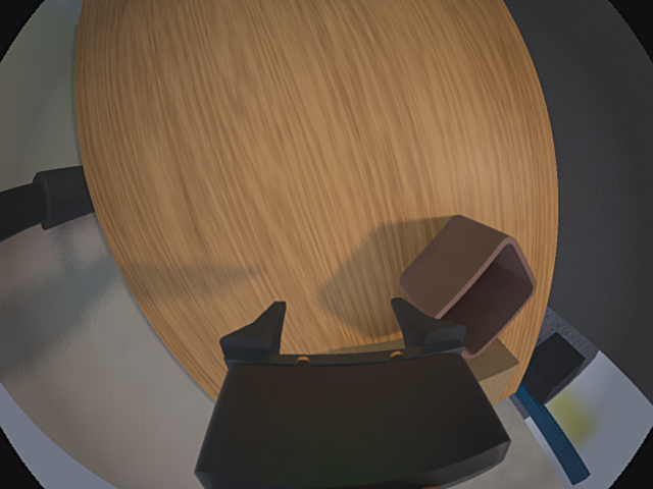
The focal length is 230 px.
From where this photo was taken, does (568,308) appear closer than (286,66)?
No

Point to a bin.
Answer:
[459, 270]

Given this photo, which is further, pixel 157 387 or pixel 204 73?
pixel 157 387

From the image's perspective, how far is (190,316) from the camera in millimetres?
224

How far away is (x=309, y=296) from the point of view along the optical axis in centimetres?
21.9

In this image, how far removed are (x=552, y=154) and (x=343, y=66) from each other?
0.901 feet

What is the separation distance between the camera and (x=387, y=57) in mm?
151

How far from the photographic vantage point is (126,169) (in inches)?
6.59

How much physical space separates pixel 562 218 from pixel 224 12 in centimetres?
80.4

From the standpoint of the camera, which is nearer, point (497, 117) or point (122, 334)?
point (497, 117)

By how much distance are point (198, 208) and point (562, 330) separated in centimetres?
293.4

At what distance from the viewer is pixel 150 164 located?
0.17 m

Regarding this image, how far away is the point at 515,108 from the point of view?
0.532ft

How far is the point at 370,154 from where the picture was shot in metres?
0.18

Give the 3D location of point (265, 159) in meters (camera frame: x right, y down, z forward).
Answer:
(-0.050, -0.070, 0.177)

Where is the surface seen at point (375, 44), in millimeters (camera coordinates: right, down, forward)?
(43, -174, 146)

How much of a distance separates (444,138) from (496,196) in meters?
0.09

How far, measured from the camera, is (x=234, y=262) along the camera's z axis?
205mm
